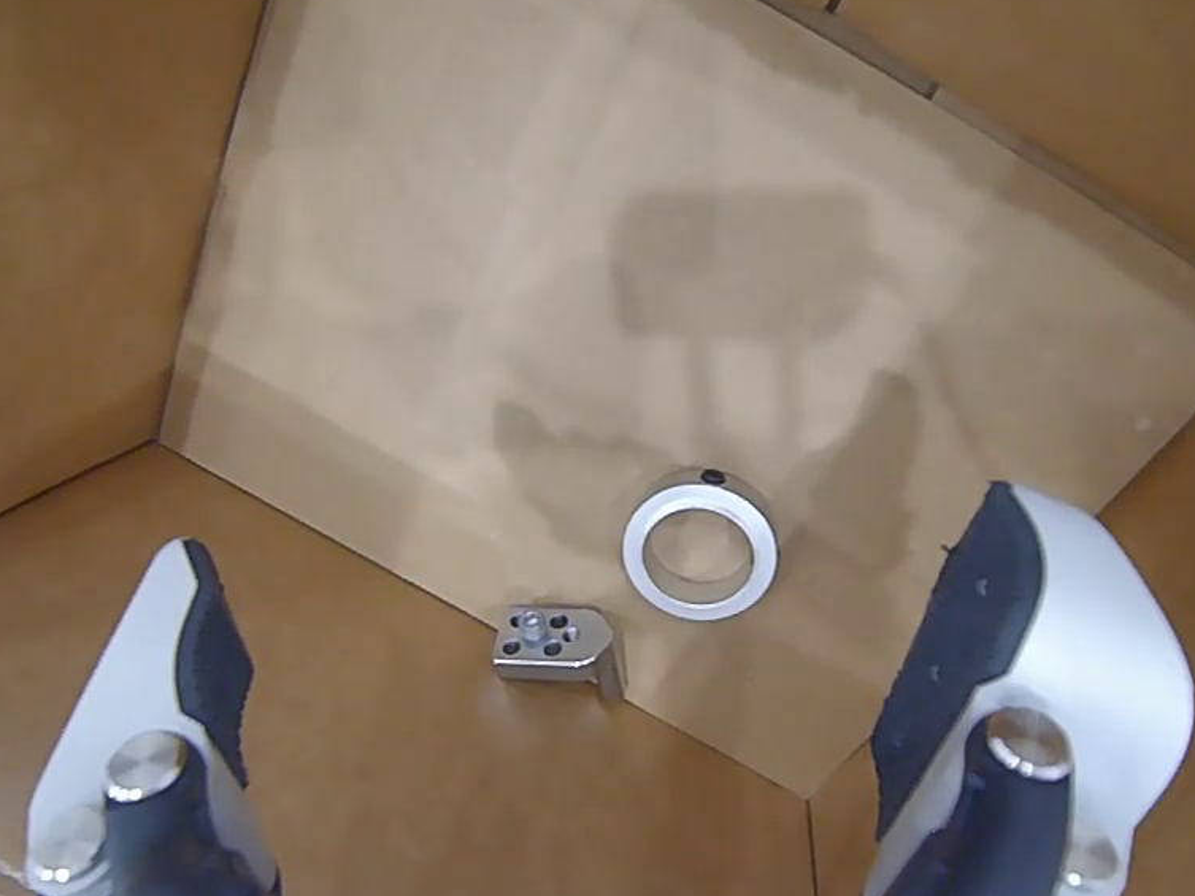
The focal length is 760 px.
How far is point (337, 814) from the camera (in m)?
0.207
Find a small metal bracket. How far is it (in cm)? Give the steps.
Pixel: (541, 641)
Edge pixels: (497, 633), (619, 657)
Size in pixels = sqrt((619 - 497)**2 + (657 - 633)**2) = 124 px
True size ~ 4.4 cm
Depth = focal length * true size / size in pixels = 760 * 4.4 / 124 = 27.0 cm
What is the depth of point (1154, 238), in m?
0.193
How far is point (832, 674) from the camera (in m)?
0.270
